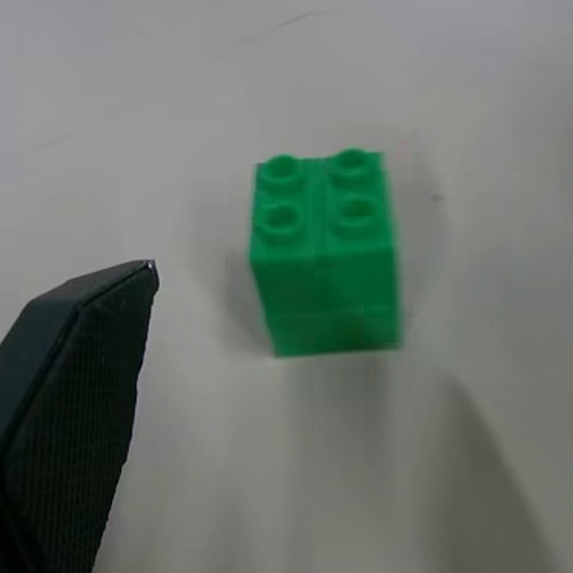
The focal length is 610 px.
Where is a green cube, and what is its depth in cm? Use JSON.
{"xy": [323, 252], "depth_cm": 12.6}
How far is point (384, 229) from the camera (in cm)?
12.7
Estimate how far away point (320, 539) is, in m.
0.120
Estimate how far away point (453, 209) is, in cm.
17.8
